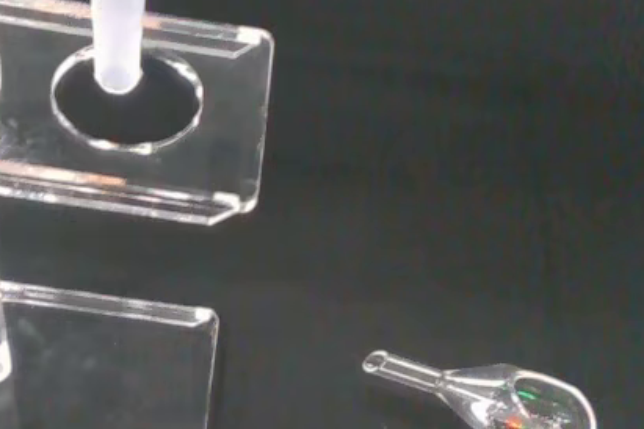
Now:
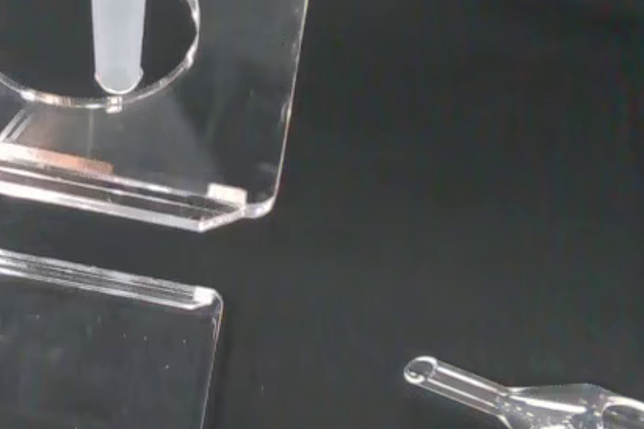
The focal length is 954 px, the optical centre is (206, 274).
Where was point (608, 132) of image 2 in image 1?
[515, 177]
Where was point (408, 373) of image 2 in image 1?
[365, 365]
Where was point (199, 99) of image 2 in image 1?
[202, 142]
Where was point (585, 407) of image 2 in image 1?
[502, 381]
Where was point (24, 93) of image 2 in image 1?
[93, 143]
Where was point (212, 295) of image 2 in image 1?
[209, 313]
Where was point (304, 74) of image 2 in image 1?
[271, 143]
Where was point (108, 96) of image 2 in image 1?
[143, 142]
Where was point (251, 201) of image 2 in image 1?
[242, 201]
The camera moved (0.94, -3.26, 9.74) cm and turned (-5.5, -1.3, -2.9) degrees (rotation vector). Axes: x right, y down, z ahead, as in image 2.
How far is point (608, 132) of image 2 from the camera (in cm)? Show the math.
Same point in image 1: (515, 177)
Lens distortion: small
Corrected for the turn = (515, 177) rotated by (5.5, 1.3, 2.9) degrees = (551, 99)
Disparity in x = 551 - 608 = -57 px
Pixels from centre = 551 - 206 = 345 px
Depth = (focal length × move right - pixels from centre × move ahead) / disparity = (954 × 0.94 - 345 × 9.74) / (-57) = (896.76 - 3360.3) / (-57) = -2463.54 / (-57) = 43.2 cm
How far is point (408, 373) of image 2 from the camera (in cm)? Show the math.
Same point in image 1: (365, 365)
Lens distortion: small
Corrected for the turn = (365, 365) rotated by (5.5, 1.3, 2.9) degrees = (384, 282)
Disparity in y = 282 - 373 = -91 px
Pixels from centre = 282 - 274 = 8 px
Depth = (focal length × move down - pixels from centre × move ahead) / disparity = (954 × (-3.26) - 8 × 9.74) / (-91) = (-3110.04 - 77.92) / (-91) = -3187.96 / (-91) = 35.0 cm
